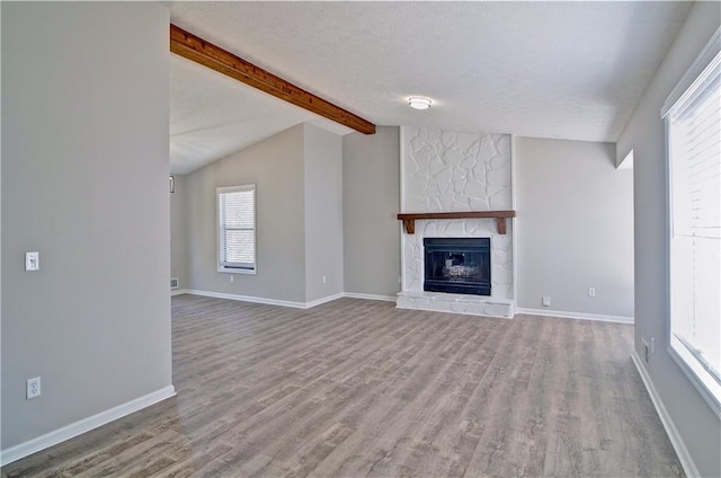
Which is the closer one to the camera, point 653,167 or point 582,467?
point 582,467

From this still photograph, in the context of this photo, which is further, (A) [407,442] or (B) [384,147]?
(B) [384,147]

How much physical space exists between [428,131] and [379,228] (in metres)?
1.85

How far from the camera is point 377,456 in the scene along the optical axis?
2.24 meters

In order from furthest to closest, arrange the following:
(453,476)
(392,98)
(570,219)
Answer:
1. (570,219)
2. (392,98)
3. (453,476)

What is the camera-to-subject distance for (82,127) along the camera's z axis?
2.55m

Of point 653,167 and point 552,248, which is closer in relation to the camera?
point 653,167

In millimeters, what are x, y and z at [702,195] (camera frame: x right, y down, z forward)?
(1766, -224, 2021)

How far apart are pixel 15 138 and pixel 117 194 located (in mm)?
635

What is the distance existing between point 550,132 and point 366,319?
3.54 m

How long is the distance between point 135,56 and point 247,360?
278 cm

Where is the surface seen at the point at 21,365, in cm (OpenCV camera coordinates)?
(-195, 73, 226)

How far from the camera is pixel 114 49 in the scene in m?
2.71

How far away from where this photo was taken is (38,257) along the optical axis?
2.34m

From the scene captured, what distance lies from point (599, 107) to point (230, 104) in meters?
4.16

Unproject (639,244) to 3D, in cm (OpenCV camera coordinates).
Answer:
(241, 4, 339)

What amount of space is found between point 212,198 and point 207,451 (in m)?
5.94

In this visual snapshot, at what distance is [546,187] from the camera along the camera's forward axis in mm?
5703

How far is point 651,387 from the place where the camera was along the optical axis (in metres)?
2.95

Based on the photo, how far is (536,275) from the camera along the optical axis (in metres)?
5.80

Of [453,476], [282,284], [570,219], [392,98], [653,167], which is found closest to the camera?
[453,476]

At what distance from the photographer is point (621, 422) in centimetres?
260

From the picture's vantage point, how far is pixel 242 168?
23.1 ft
